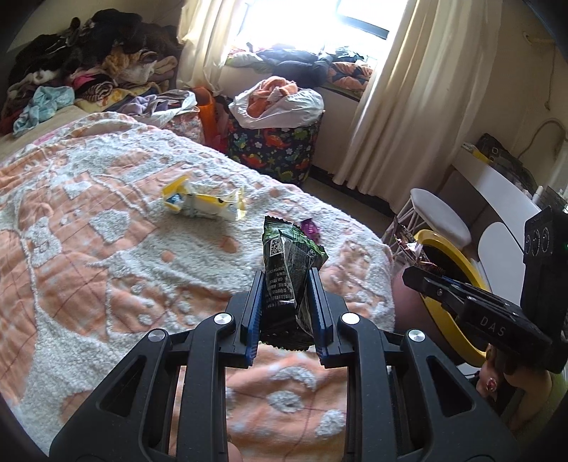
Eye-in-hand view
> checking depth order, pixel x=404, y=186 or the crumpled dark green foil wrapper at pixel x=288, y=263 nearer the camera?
The crumpled dark green foil wrapper at pixel x=288, y=263.
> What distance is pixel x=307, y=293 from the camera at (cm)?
10.2 centimeters, roughly.
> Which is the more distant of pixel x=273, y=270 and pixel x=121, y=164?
Pixel x=121, y=164 is the farther one.
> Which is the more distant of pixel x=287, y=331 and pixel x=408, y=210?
Pixel x=408, y=210 is deeper.
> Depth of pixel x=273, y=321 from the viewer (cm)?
Pixel x=273, y=321 sits about 9.0 centimeters away.
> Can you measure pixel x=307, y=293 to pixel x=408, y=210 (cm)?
The distance is about 86.6 centimeters.
